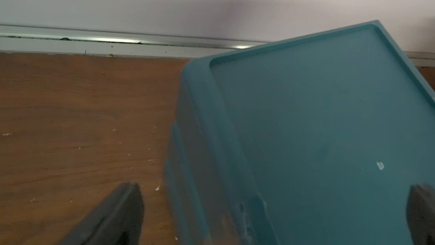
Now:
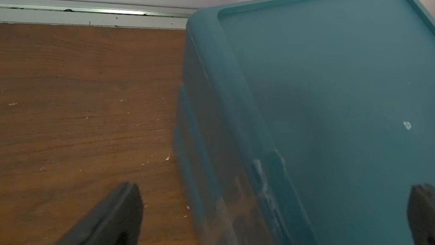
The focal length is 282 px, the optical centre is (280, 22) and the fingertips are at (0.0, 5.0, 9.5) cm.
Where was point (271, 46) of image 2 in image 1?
[258, 92]
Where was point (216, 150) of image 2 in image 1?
[204, 189]
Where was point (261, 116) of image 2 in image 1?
[246, 160]
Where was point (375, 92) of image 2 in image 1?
[351, 134]
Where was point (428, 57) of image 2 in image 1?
[402, 98]
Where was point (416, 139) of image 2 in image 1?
[388, 179]
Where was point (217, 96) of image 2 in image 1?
[206, 140]
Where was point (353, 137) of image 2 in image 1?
[330, 179]
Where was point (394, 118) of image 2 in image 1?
[368, 159]
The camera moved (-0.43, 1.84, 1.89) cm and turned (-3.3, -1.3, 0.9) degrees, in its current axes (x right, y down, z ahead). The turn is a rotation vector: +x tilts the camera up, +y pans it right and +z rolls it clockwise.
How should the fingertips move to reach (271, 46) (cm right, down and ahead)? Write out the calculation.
Match in image 1: (258, 92)
Lens distortion: small, but non-square pixels can throw off triangulation
Estimated depth ≈ 16.1 cm
Right of the camera = (x − centre x) × depth / focal length = (271 − 280) × 16.1 / 282 = -0.5 cm
Down from the camera = (y − centre y) × depth / focal length = (46 − 22) × 16.1 / 282 = 1.4 cm
From the fingertips = (right, down, depth) − fingertips = (-0.5, 1.4, 16.1) − (0.0, 5.0, 9.5) = (-0.5, -3.6, 6.6) cm
Between the fingers? no
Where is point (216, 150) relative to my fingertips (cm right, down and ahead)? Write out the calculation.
Match in image 1: (204, 189)
Lens distortion: small, but non-square pixels can throw off triangulation
Estimated depth ≈ 15.8 cm
Right of the camera ≈ -3.6 cm
Down from the camera ≈ 6.7 cm
From the fingertips = (right, down, depth) − fingertips = (-3.6, 6.7, 15.8) − (0.0, 5.0, 9.5) = (-3.6, 1.7, 6.3) cm
Between the fingers? no
